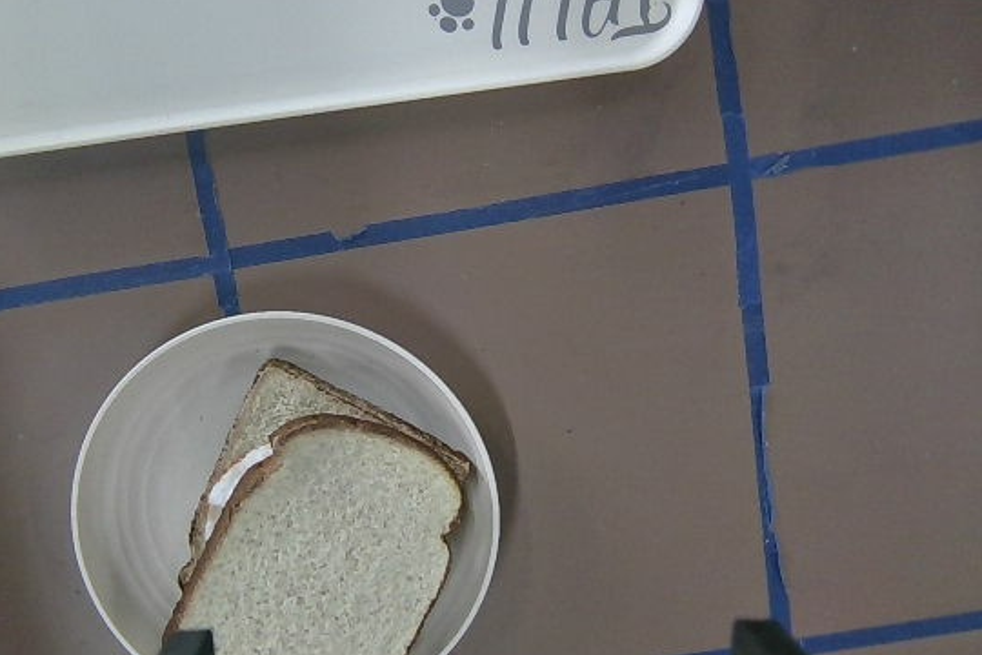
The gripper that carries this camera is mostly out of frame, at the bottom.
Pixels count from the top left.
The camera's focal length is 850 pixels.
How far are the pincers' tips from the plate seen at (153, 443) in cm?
28.2
